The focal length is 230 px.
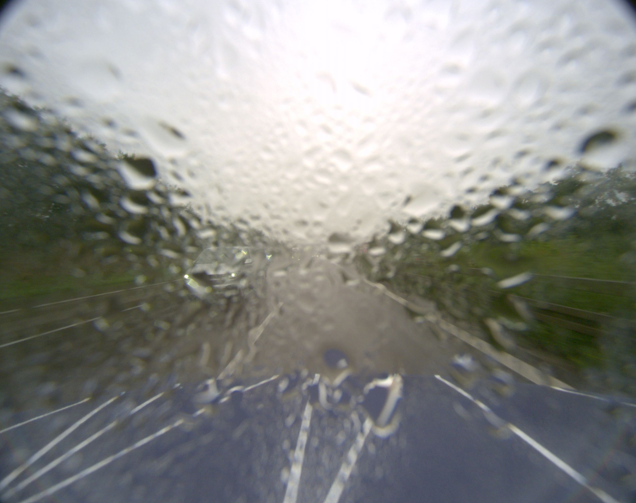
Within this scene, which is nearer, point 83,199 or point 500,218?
point 83,199

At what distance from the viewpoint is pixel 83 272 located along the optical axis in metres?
16.7

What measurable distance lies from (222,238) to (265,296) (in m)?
43.1

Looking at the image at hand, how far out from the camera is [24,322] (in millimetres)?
6447

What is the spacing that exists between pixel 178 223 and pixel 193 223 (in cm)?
280

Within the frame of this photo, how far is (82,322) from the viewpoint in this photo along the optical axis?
20.5 ft

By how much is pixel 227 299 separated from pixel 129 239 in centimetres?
2685

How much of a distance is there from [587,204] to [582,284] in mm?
36964

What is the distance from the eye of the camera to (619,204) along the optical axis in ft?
84.5

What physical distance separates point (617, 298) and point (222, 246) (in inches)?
2029

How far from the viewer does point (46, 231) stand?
17.9 meters

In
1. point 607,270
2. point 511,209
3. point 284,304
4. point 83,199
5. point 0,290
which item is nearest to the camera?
point 607,270

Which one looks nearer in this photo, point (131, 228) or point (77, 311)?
point (77, 311)

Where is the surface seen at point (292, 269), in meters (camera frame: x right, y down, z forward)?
(-2.31, 1.66, 21.07)

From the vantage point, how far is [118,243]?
22247 millimetres

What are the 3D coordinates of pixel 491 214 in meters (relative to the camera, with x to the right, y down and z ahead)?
(30.31, -6.40, 41.11)

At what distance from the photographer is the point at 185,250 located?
3284cm

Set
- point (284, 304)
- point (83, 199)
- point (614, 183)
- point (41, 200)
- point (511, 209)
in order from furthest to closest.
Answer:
1. point (511, 209)
2. point (614, 183)
3. point (83, 199)
4. point (41, 200)
5. point (284, 304)

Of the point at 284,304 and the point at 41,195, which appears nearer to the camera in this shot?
the point at 284,304

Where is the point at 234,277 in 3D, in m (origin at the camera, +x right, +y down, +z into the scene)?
(-2.80, 0.89, 7.76)

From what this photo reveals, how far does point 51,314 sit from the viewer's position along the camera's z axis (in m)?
7.42

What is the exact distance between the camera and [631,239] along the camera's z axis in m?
22.0

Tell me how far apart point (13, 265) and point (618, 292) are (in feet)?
81.9
